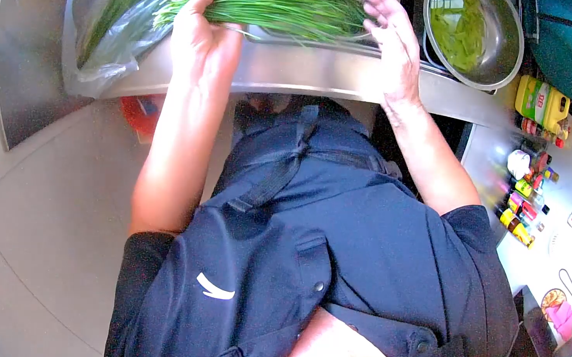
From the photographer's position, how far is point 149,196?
0.265 meters

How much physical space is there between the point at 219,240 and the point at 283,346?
10.9 cm

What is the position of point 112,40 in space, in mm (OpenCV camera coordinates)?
(-305, -242, 283)

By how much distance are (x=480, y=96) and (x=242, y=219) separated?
70.7 centimetres

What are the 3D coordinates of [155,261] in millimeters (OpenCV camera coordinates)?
(-128, 84, 201)

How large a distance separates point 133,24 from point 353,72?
0.532 m

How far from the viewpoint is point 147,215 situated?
0.273 metres

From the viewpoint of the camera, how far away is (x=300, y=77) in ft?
2.165

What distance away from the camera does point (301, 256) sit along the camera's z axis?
0.206 m

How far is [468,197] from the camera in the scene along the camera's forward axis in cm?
28.8

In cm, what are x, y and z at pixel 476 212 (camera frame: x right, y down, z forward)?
(27.6, 5.2, 26.0)

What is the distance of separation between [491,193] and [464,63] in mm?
653

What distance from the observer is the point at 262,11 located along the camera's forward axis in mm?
232

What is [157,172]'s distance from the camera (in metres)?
0.254

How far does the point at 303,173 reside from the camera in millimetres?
267

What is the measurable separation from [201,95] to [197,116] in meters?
0.023

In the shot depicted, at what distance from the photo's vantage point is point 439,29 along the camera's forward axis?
44.0 cm
